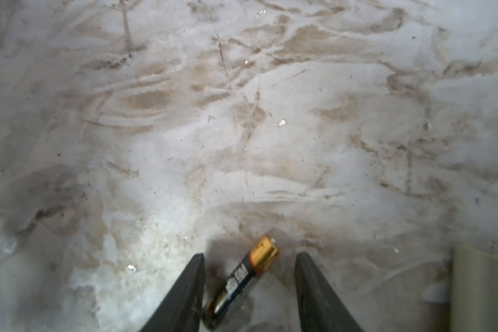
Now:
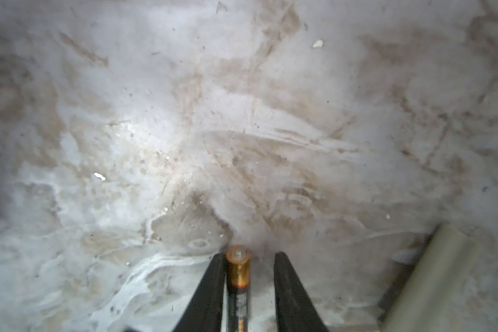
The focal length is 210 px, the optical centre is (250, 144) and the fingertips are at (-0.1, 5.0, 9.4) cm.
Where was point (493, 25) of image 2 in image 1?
[405, 77]
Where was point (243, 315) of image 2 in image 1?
out of view
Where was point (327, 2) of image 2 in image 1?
[280, 96]
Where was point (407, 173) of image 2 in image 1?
[394, 202]
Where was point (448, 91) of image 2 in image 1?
[396, 128]
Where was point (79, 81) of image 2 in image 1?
[118, 191]
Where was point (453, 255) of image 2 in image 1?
[484, 279]
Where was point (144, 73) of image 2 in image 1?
[163, 175]
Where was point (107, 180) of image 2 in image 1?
[138, 269]
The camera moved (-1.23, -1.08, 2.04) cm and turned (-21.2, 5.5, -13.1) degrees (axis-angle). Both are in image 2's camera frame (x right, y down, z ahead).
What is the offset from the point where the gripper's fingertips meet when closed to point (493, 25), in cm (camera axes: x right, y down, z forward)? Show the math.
Same point in image 1: (405, 77)
Lens distortion: small
With the camera's turn undone = (405, 77) rotated by (21.2, -5.5, 13.1) degrees = (420, 28)
Parallax in x = 420 - 493 = -73 px
Pixels from centre = 420 - 250 = 170 px
Depth = (focal length * move right - pixels from centre * move ahead) / parallax = (210 * (-1.23) - 170 * 2.04) / (-73) = (-258.3 - 346.8) / (-73) = -605.1 / (-73) = 8.3 cm
Right of the camera ~ 9.6 cm
Down from the camera ~ -4.4 cm
From the fingertips = (right, down, depth) - fingertips = (9.6, -4.4, 8.3) - (-0.1, 5.0, 9.4) = (9.7, -9.4, -1.1) cm
If I closed now, would that point be between the fingertips? no
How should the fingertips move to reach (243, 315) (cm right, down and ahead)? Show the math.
Same point in image 1: out of view, so can't triangulate
Depth by eye ~ 8.9 cm
Right of the camera ~ -0.3 cm
Down from the camera ~ 6.8 cm
From the fingertips = (right, down, depth) - fingertips = (-0.3, 6.8, 8.9) - (-0.1, 5.0, 9.4) = (-0.2, 1.8, -0.5) cm
If I closed now, would that point be between the fingertips? maybe
